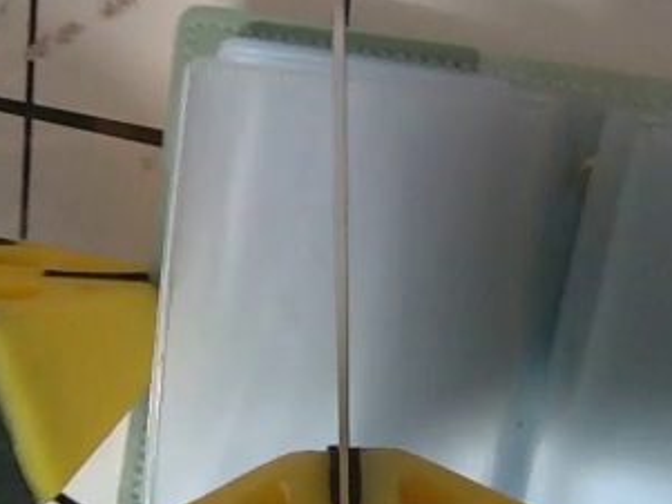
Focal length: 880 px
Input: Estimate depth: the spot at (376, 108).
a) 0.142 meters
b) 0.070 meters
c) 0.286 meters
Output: a
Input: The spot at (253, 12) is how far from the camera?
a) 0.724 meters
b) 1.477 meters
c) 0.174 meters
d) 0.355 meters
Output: c
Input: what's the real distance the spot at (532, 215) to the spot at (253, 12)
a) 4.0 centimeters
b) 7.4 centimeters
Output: b
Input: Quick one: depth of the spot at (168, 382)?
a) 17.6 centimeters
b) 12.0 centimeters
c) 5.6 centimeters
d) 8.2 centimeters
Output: a
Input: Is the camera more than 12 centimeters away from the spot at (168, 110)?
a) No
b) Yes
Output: b
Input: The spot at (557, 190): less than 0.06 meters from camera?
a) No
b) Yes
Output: a
